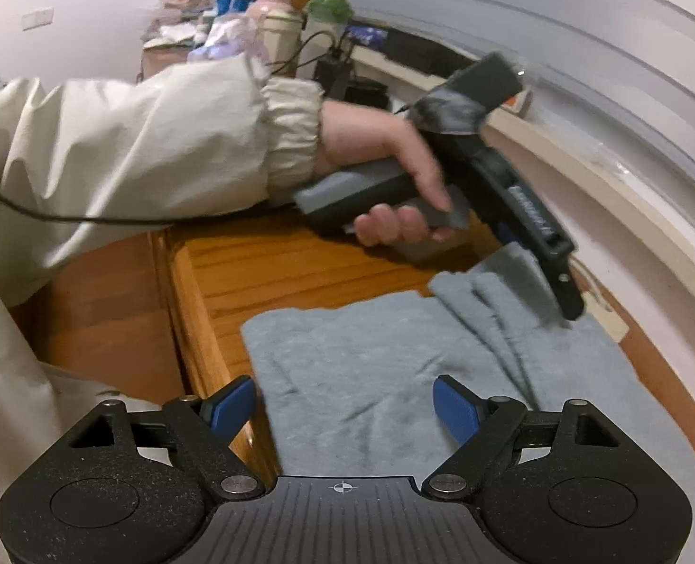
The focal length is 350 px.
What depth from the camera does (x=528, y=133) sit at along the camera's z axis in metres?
0.344

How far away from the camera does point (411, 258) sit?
0.890 feet

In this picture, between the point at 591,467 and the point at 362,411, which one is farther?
the point at 362,411

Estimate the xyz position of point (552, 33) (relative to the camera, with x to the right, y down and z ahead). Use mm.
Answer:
(263, -326, 314)

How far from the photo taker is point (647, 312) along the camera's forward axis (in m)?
0.291

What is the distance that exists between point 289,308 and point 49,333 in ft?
4.507

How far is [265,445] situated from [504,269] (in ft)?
0.648

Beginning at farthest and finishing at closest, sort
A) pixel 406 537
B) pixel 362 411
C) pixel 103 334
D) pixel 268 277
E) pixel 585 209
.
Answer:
pixel 103 334 → pixel 585 209 → pixel 268 277 → pixel 362 411 → pixel 406 537

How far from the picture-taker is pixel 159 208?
0.692ft

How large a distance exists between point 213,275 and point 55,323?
134.8cm

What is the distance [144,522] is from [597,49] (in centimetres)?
51.7

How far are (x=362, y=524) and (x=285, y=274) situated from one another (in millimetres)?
188

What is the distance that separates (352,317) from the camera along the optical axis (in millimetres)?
196

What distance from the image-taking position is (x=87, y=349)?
1.003 metres

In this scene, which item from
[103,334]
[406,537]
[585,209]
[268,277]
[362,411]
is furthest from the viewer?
[103,334]

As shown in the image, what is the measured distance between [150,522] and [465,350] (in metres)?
0.180

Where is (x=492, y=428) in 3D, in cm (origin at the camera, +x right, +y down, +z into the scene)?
(3.5, 3.5, 7.4)

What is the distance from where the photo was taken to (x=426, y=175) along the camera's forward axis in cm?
21.4

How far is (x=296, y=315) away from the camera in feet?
0.621

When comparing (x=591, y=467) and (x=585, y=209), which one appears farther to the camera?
(x=585, y=209)

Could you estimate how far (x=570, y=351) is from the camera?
0.201 meters

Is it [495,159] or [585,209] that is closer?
[495,159]

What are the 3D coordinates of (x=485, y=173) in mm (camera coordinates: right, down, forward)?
(81, -65, 192)
